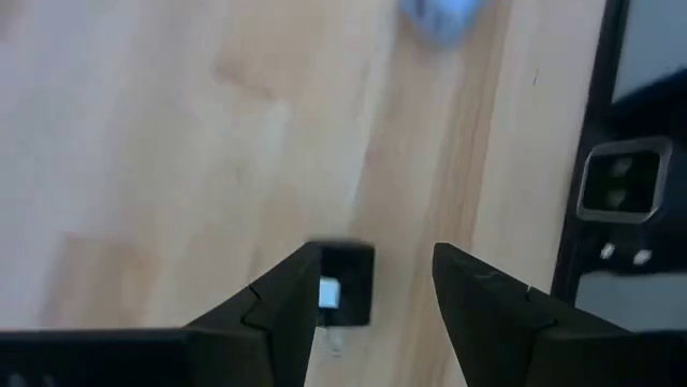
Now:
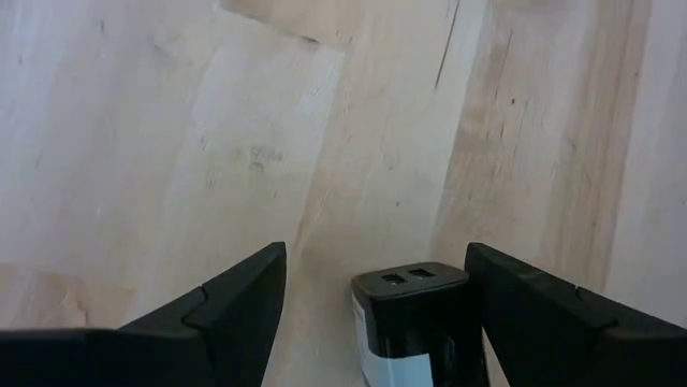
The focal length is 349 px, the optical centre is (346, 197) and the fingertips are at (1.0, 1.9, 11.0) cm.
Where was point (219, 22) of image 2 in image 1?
[214, 89]
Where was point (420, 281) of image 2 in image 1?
[338, 245]
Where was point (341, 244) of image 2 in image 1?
[290, 220]
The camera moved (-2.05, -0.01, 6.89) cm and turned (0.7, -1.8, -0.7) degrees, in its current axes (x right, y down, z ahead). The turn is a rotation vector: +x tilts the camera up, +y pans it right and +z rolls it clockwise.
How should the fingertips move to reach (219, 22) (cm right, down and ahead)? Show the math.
Match in image 1: (214, 89)
Lens distortion: small
Corrected for the turn = (214, 89) rotated by (-0.7, 1.8, 0.7) degrees = (228, 93)
Parallax in y = 93 - 22 = 71 px
Pixels from centre = 93 - 197 = -104 px
Depth = (focal length * move down - pixels from centre * move ahead) / parallax = (349 * (-0.01) - (-104) * 6.89) / 71 = (-3.49 - (-716.56)) / 71 = 713.07 / 71 = 10.0 cm
Right of the camera = (x - centre x) * depth / focal length = (219 - 346) * 10.0 / 349 = -3.6 cm
Down from the camera = (y - centre y) * depth / focal length = (22 - 197) * 10.0 / 349 = -5.0 cm
Offset = (right, down, depth) - fingertips = (-3.6, -5.0, 10.0) - (1.0, 1.9, 11.0) = (-4.6, -6.9, -1.0) cm
Between the fingers? no
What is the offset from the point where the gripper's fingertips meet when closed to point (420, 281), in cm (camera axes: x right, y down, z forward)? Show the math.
Match in image 1: (338, 245)
Lens distortion: small
Corrected for the turn = (338, 245) rotated by (-0.7, 1.8, 0.7) degrees = (348, 249)
Parallax in x = 348 - 420 = -72 px
Pixels from centre = 348 - 346 = 2 px
Depth = (focal length * move right - pixels from centre * move ahead) / parallax = (349 * (-2.05) - 2 * 6.89) / (-72) = (-715.45 - 13.78) / (-72) = -729.23 / (-72) = 10.1 cm
Right of the camera = (x - centre x) * depth / focal length = (420 - 346) * 10.1 / 349 = 2.1 cm
Down from the camera = (y - centre y) * depth / focal length = (281 - 197) * 10.1 / 349 = 2.4 cm
Offset = (right, down, depth) - fingertips = (2.1, 2.4, 10.1) - (1.0, 1.9, 11.0) = (1.1, 0.5, -0.9) cm
Between the fingers? yes
